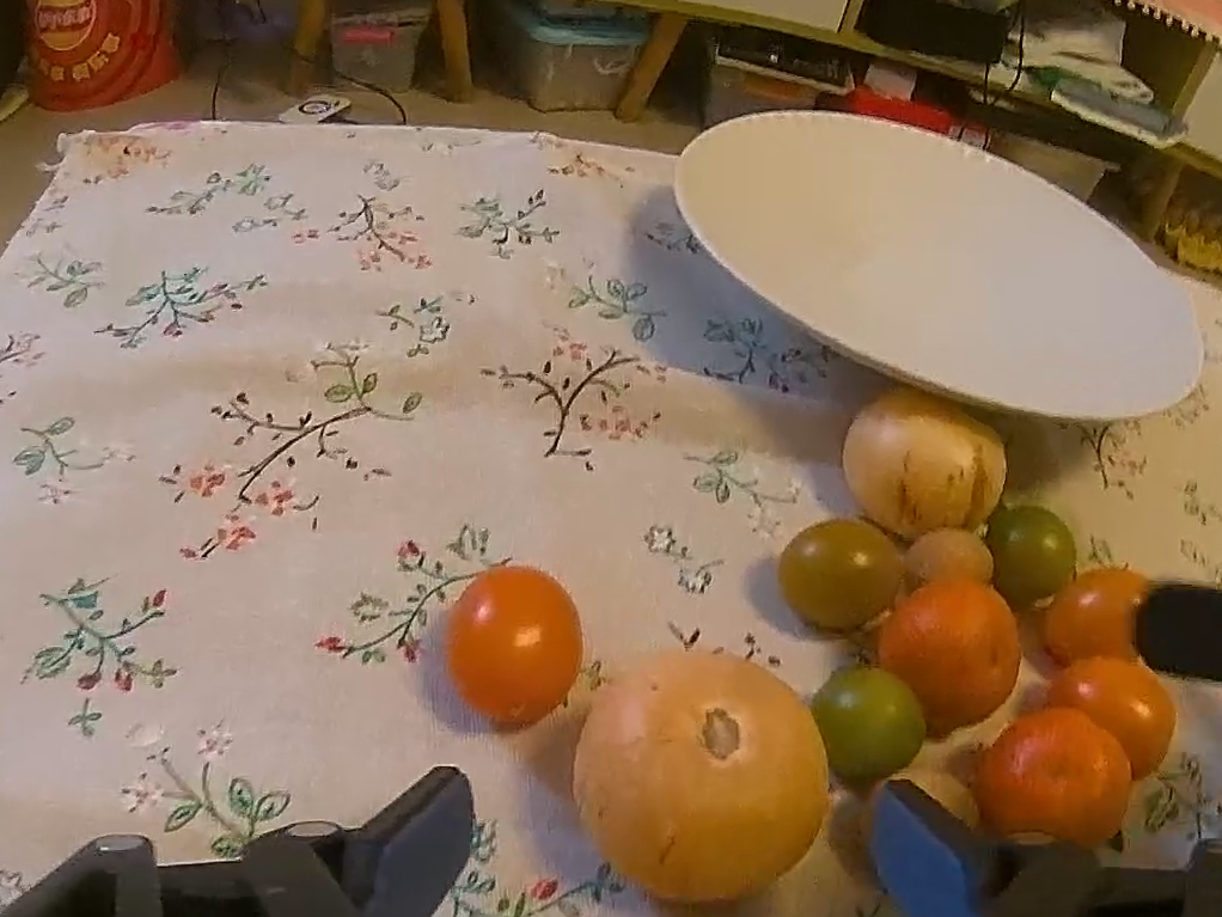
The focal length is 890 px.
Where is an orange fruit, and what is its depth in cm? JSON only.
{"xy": [515, 643], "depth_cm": 18.4}
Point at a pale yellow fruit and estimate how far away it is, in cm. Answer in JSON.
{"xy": [924, 464], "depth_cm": 24.0}
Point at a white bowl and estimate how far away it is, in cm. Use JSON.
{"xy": [940, 270], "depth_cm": 35.3}
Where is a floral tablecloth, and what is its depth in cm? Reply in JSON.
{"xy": [222, 438], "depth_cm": 22.2}
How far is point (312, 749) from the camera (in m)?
0.181
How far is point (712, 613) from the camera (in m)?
0.230
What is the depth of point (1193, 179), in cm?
122.8
